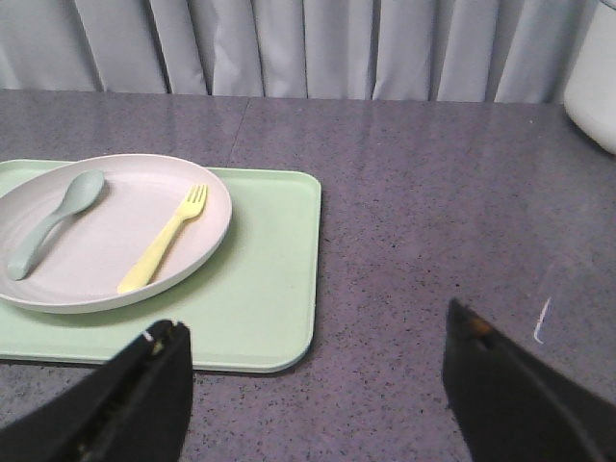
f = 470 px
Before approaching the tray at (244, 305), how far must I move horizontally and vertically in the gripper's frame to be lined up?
left: 2.1 inches, down: 5.1 inches

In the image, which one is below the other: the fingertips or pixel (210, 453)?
pixel (210, 453)

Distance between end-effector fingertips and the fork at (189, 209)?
15.1 inches

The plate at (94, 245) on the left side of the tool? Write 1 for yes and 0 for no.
1

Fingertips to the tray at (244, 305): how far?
10.9 inches

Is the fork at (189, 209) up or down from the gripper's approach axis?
down

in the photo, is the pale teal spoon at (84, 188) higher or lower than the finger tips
higher

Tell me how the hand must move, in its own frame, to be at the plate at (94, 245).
left: 7.9 inches, down: 4.2 inches, forward: 12.0 inches

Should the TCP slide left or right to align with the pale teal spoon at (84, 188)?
left

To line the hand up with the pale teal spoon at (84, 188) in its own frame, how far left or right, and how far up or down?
left: 9.2 inches, down: 2.8 inches

